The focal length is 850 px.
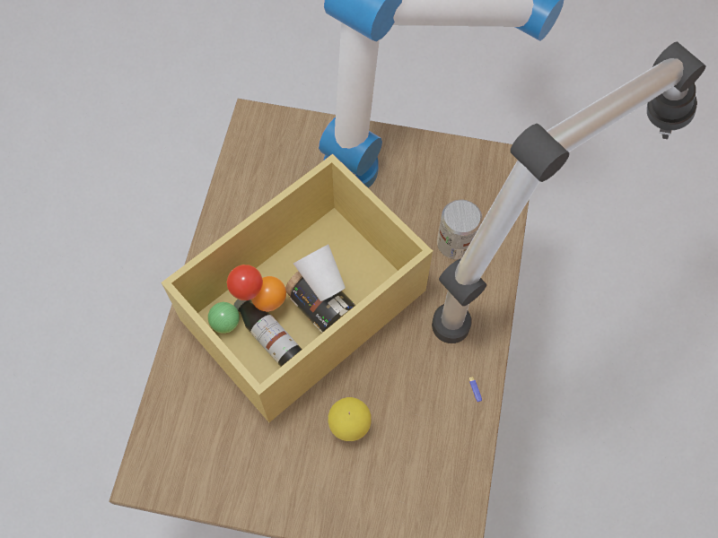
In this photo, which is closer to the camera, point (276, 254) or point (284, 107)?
point (276, 254)

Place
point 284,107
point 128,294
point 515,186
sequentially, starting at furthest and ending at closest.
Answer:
point 128,294, point 284,107, point 515,186

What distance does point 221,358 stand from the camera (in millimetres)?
1431

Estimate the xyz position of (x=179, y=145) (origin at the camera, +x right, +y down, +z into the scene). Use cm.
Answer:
(-53.4, -36.8, 253.3)

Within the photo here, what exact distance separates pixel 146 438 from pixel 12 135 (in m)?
1.442

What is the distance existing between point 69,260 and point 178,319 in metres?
0.937

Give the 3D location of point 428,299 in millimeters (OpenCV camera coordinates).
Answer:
(130, 58, 1590)

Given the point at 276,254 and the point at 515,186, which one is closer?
the point at 515,186

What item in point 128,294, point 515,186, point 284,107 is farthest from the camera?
point 128,294

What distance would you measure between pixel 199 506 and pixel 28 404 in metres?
0.967

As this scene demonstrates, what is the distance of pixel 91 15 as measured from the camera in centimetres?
274.3

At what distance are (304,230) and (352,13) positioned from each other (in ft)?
1.595

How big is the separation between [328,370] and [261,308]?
6.39 inches

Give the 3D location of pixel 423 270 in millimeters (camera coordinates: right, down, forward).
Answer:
(112, 2, 1487)

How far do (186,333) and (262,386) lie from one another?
0.929ft

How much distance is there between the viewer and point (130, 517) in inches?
81.80

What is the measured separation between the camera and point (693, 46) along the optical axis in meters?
2.693

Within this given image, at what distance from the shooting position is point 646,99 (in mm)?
1252

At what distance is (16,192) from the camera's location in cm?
246.5

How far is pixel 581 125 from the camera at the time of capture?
1162 millimetres

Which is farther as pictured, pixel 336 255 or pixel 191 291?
pixel 336 255

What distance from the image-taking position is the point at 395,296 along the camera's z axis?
58.30 inches

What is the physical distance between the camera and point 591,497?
6.888 ft
